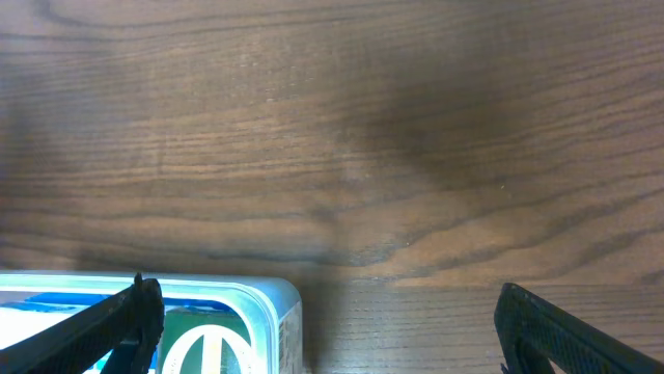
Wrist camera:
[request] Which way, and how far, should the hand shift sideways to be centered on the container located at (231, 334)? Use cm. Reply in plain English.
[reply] It's 5.0 centimeters left.
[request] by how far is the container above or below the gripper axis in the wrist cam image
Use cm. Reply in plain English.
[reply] 6.9 centimeters down.
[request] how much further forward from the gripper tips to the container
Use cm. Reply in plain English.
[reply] About 5.2 centimeters, forward only.
